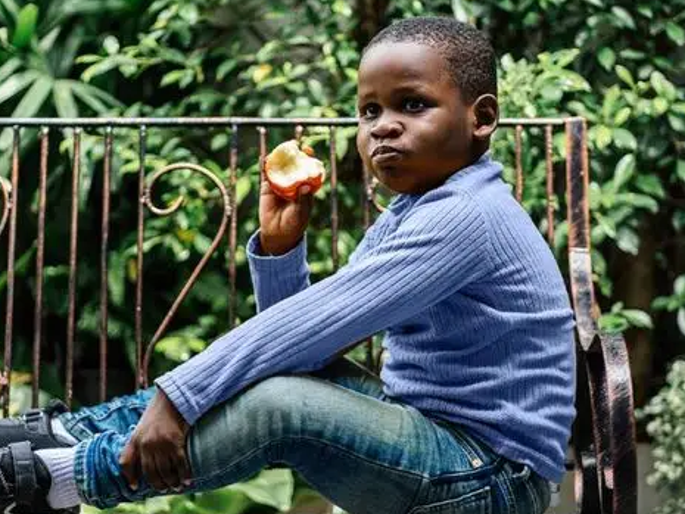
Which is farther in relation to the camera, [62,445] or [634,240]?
[634,240]

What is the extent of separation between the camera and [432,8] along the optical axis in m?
3.41

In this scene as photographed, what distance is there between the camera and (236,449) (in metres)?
1.94

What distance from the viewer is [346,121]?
2.58 m

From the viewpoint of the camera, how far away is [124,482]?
6.42 feet

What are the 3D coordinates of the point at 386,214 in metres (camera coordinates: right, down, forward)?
(0.07, -0.07, 2.16)

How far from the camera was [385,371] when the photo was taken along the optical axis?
2.22 metres

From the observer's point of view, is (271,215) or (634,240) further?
(634,240)

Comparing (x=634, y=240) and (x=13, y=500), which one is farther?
(x=634, y=240)

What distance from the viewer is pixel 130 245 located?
11.2ft

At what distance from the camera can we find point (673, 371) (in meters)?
3.28

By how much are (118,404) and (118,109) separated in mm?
1385

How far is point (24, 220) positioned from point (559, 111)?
137 cm

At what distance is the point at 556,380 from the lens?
209 centimetres

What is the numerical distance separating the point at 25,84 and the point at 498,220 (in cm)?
173

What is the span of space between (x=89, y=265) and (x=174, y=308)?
0.95m

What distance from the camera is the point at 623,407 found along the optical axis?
2.00 m

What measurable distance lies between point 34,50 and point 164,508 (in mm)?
1193

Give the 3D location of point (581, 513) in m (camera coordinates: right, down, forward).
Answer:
(0.40, 0.43, 2.39)

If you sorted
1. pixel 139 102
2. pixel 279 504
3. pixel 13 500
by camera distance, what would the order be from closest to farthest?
pixel 13 500 → pixel 279 504 → pixel 139 102

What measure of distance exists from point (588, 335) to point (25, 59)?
176 centimetres

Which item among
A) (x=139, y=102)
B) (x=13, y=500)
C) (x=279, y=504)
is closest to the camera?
(x=13, y=500)

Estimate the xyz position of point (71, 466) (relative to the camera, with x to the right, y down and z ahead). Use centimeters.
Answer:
(-39, 30, 198)
